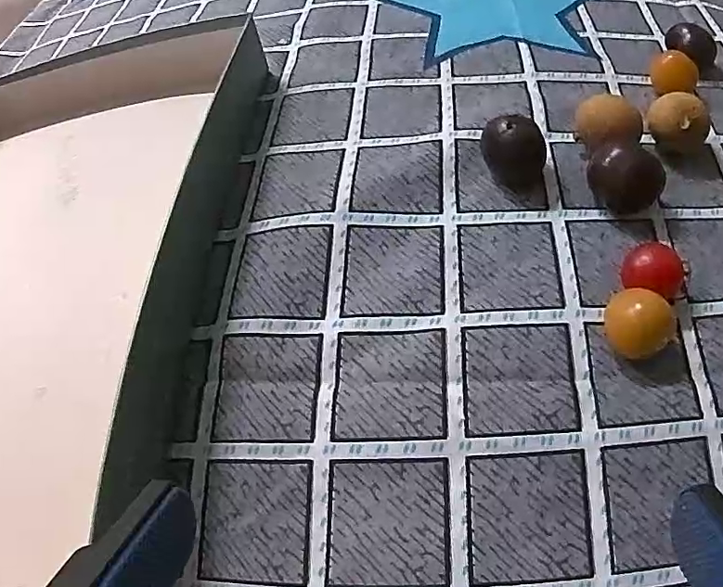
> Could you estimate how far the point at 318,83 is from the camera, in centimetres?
26.0
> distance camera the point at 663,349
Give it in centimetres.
15.3
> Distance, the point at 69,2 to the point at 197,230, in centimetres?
36.5
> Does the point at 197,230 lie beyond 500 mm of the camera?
No
